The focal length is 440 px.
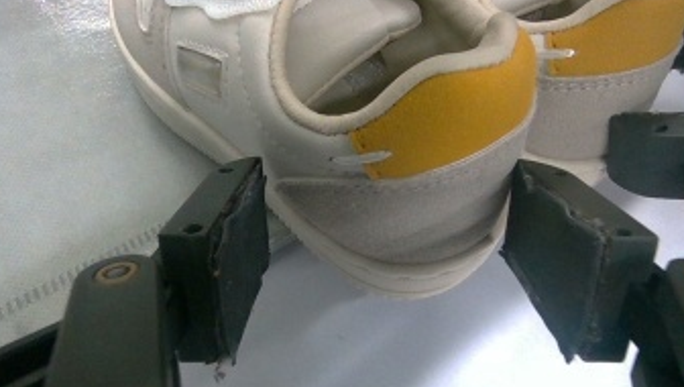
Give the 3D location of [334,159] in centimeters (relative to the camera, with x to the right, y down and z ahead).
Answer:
(-0.1, -0.6, 8.3)

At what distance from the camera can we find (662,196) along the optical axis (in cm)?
11.6

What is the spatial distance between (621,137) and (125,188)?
14.9 cm

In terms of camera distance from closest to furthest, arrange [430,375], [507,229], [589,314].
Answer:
[589,314]
[507,229]
[430,375]

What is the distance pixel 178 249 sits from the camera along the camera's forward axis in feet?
0.238

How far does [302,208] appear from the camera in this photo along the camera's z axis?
100 mm

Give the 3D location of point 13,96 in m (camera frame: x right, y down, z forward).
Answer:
(-0.112, -0.033, 0.154)

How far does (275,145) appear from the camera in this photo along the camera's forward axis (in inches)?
3.60

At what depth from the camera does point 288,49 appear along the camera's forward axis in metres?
0.093

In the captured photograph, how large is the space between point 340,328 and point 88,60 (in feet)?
0.436

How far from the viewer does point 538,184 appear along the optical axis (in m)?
0.083

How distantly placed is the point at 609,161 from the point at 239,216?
10.5 cm

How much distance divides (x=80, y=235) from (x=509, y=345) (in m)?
0.138

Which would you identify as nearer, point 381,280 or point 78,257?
point 381,280

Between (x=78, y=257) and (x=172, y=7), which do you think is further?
(x=78, y=257)

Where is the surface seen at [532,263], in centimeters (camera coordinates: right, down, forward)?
(3.7, 1.4, 8.5)

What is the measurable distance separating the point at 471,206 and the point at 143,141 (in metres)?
0.116

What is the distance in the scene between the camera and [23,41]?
0.542 feet

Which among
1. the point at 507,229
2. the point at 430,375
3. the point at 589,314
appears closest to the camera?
the point at 589,314

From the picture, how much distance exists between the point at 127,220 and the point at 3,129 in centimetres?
5.4

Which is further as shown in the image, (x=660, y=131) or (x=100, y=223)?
(x=100, y=223)

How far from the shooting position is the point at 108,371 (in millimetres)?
54

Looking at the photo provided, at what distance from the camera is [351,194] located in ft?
0.288
